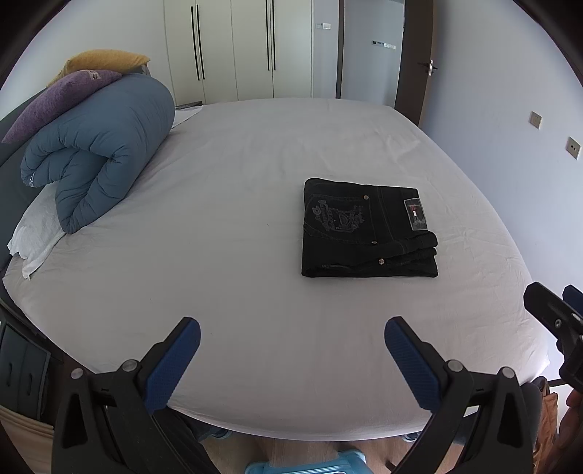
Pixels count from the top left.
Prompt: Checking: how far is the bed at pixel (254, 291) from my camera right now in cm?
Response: 36.5 cm.

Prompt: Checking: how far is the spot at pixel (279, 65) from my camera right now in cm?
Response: 220.6 cm.

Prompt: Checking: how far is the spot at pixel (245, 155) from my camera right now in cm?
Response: 70.4 cm.

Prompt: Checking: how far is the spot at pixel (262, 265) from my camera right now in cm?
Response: 40.1 cm.

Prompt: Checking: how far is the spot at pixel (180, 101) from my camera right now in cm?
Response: 250.5 cm.

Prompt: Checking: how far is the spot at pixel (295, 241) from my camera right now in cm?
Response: 43.8 cm.

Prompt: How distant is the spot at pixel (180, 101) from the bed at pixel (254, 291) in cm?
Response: 349.0 cm.

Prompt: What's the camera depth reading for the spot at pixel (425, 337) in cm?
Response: 29.5 cm.

